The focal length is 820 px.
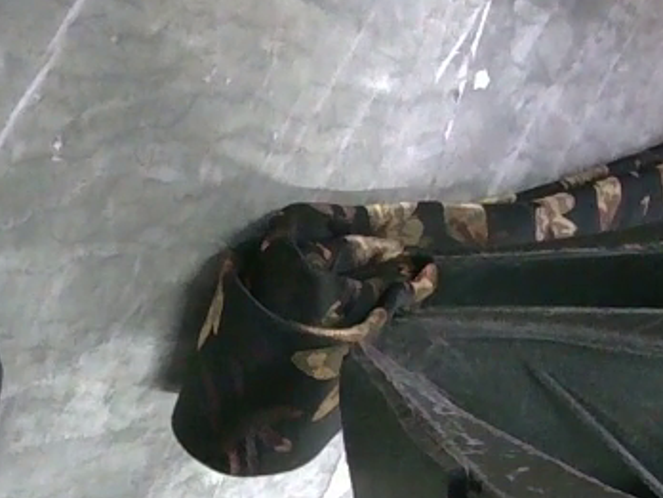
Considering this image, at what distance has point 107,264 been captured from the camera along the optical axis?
0.164 meters

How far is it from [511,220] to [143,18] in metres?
0.140

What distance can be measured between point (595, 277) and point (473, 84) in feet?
0.221

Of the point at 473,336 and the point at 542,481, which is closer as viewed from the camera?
the point at 542,481

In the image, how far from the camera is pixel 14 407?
156 millimetres

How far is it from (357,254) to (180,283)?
4.1 centimetres

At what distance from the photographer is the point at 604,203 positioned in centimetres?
30.7

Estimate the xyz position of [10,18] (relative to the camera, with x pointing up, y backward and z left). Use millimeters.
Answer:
(40, -134, 55)

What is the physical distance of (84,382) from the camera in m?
0.168

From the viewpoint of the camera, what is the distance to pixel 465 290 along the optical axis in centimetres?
21.8

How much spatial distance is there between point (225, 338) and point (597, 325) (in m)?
0.081

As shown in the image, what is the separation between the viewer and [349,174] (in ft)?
0.710

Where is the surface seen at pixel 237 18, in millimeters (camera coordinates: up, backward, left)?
(48, -173, 20)

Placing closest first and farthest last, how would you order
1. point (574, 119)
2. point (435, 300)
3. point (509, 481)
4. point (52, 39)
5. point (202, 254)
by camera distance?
point (509, 481)
point (52, 39)
point (202, 254)
point (435, 300)
point (574, 119)

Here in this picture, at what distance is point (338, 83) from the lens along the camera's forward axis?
20.3 cm

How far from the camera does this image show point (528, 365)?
7.42 inches

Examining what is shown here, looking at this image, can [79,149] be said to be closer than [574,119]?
Yes

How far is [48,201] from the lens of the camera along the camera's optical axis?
0.149 m

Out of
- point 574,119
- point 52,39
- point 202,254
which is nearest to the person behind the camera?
point 52,39

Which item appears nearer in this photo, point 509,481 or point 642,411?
point 509,481

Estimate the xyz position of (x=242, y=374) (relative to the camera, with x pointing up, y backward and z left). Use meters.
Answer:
(-0.026, -0.168, 0.019)

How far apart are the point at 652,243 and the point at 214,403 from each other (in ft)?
0.384

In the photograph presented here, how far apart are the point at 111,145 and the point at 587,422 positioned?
122 millimetres
